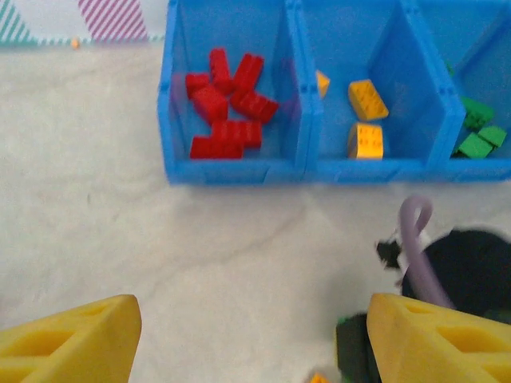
Rotating the image by a half turn, which half holds the yellow lego seen at (x=366, y=101), left or right?
Answer:
left
Assuming grippers parked at each side edge of the image and the closer one picks things up, will the right gripper pick up the yellow lego seen at (x=366, y=101)?
Answer:
yes
After the wrist spins the camera 180 degrees about its viewing axis, where does the yellow brick seen at (x=366, y=137) appear, left or right?
Answer:
left
